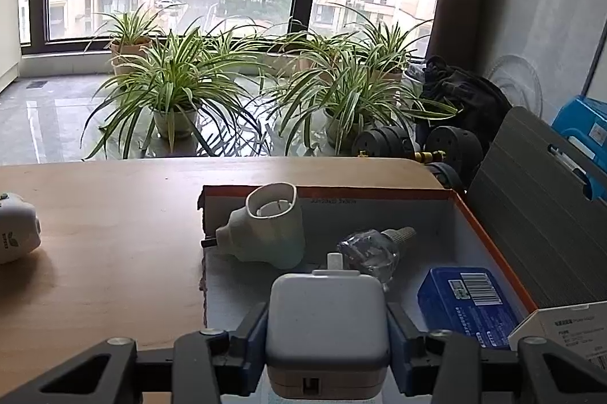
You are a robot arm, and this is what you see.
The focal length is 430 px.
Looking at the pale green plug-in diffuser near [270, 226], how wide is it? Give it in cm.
6.7 cm
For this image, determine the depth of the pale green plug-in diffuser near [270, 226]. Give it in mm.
293 mm
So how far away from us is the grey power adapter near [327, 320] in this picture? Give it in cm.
13.0 cm
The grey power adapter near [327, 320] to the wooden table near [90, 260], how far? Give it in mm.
259 mm
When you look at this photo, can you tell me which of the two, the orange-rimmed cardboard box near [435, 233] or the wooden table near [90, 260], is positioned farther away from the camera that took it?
The orange-rimmed cardboard box
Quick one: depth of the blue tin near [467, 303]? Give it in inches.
11.4 in
